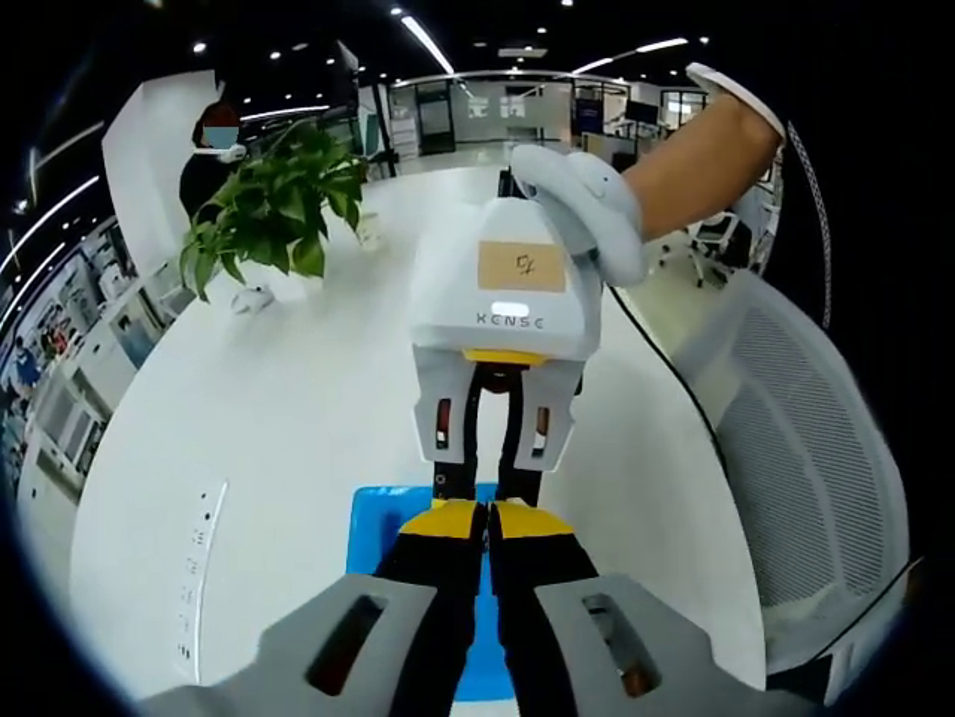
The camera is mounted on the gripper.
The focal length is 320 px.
Operator: If the potted green plant were pushed directly away from the centre of the photo, which way would it move in the image, left or right?
Robot: left
Operator: If this photo were flipped top-to-bottom, on which side would the potted green plant appear, left or right?
Robot: left
